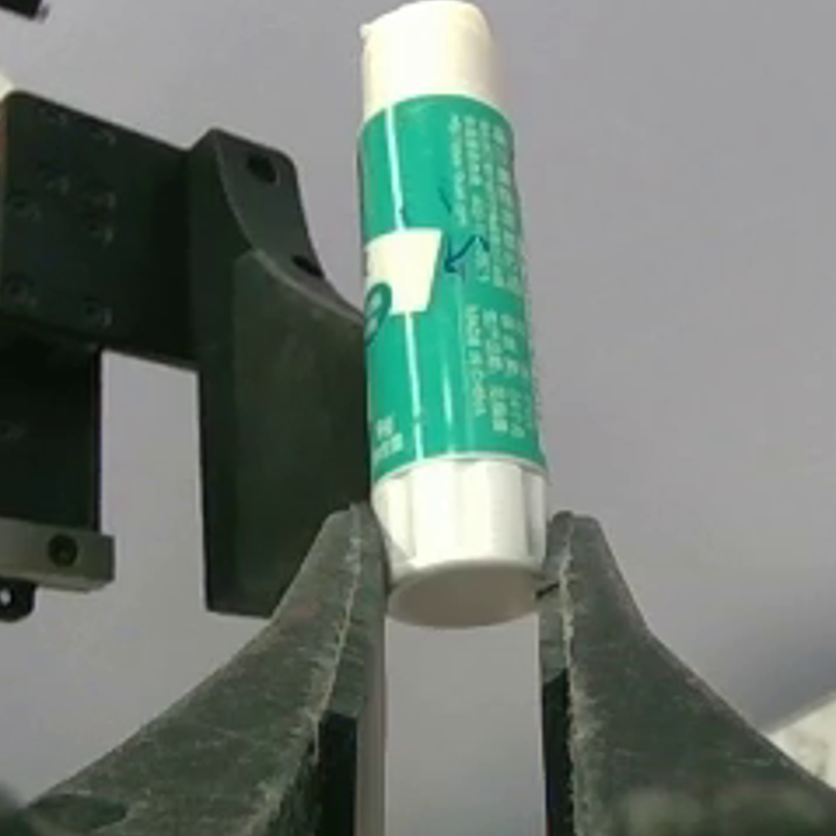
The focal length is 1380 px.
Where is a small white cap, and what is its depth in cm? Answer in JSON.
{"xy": [428, 47], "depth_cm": 16.5}
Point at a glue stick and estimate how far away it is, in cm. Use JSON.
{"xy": [456, 466], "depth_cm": 13.8}
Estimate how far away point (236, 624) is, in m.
0.723
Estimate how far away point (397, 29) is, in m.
0.168
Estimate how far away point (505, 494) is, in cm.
13.8
